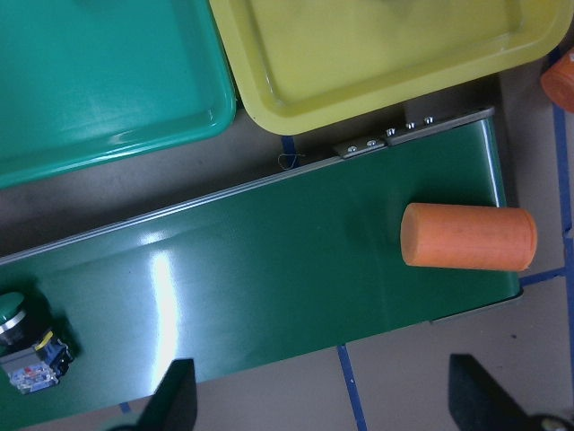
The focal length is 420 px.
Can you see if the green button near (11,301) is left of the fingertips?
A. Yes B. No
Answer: A
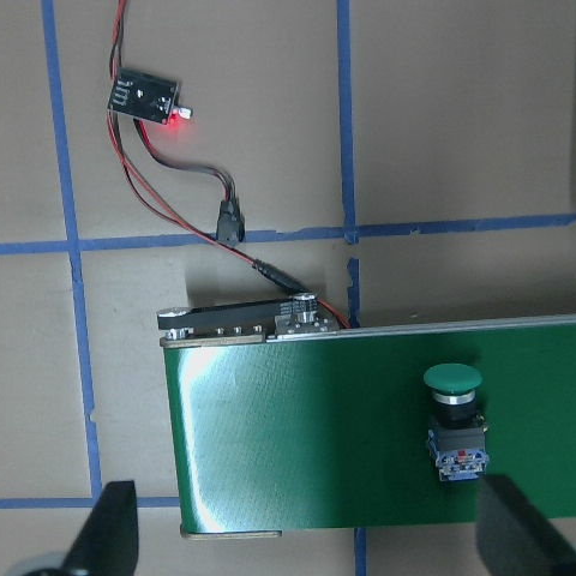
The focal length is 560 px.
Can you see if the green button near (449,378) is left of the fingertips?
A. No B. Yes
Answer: A
